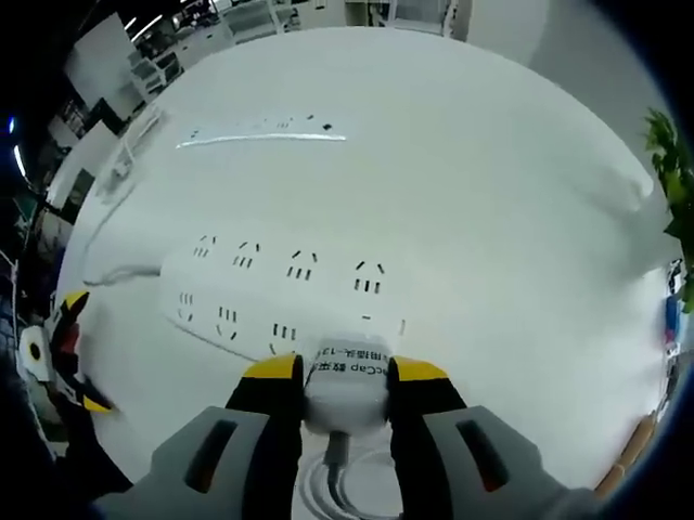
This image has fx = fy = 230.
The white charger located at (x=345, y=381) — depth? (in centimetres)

8.3 centimetres

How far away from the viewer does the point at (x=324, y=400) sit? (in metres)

0.077 metres

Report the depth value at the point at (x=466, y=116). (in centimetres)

23.0 centimetres

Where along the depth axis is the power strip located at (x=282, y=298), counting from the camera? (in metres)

0.138 metres

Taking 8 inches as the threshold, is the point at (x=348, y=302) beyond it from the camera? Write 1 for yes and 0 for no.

0

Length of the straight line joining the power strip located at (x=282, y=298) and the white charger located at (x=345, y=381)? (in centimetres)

7.2 centimetres

